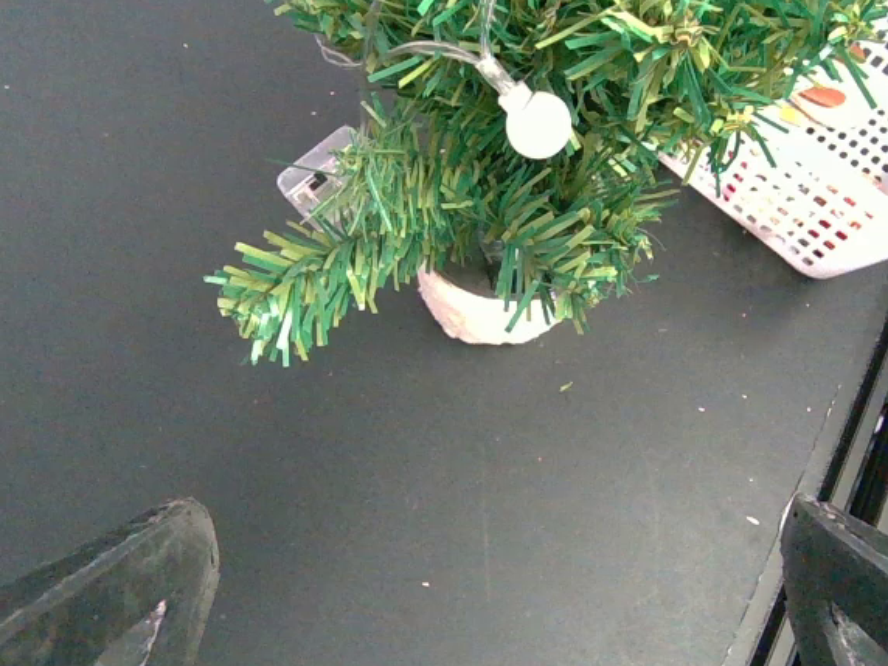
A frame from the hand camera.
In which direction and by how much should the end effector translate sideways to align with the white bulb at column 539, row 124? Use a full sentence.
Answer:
Relative to the jaws, the side-to-side position of the white bulb at column 539, row 124 is 0.8 centimeters to the right.
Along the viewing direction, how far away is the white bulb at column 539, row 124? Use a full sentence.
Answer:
The white bulb at column 539, row 124 appears at a camera distance of 14.5 centimeters.
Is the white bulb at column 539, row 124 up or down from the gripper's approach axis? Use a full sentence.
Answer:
For pointing at the white bulb at column 539, row 124, the required vertical shift in gripper coordinates is up.
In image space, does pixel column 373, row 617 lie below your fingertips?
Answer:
Yes.
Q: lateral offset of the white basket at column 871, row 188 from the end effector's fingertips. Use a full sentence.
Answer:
For the fingers to line up with the white basket at column 871, row 188, the hand should shift 17.1 centimeters to the right.
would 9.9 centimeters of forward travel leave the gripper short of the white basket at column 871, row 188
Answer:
Yes.
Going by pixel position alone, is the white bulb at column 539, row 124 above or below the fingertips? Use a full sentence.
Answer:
In the image, the white bulb at column 539, row 124 is above the fingertips.
